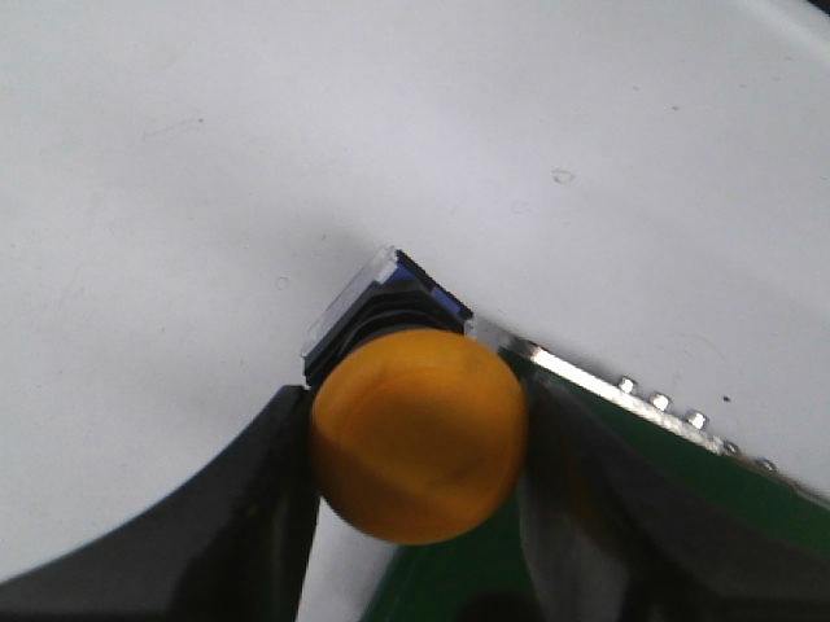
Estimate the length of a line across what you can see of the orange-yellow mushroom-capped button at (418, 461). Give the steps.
Real size ≈ 3.7 cm
Edge pixels: (418, 329), (418, 543)
Size in the image = 543 − 329 = 214 px
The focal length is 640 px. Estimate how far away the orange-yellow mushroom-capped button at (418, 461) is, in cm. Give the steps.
Depth = focal length × real size / size in the image = 640 × 3.7 / 214 = 11.1 cm
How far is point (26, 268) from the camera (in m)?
0.257
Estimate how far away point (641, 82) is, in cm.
27.5
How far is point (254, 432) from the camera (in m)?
0.094
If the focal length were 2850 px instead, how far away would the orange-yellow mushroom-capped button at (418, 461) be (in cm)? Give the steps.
Depth = focal length × real size / size in the image = 2850 × 3.7 / 214 = 49.3 cm
